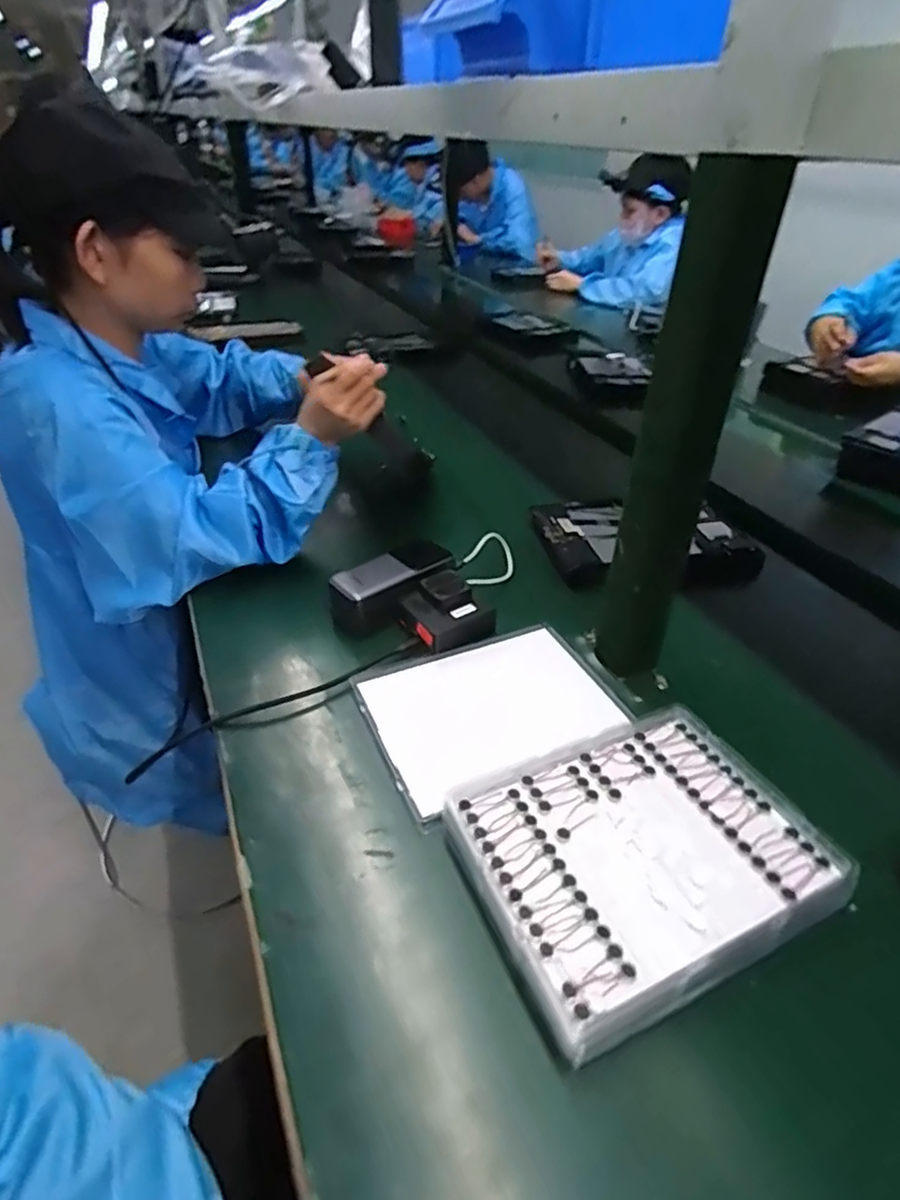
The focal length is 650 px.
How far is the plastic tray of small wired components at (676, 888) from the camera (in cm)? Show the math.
Edge pixels: (547, 1035), (858, 867)
Actual size ≈ 23.6 cm
Size in the image = sqrt((858 - 547)^2 + (1035 - 867)^2) = 353 px
Distance = focal length * actual size / size in the image = 650 * 23.6 / 353 = 43.5 cm
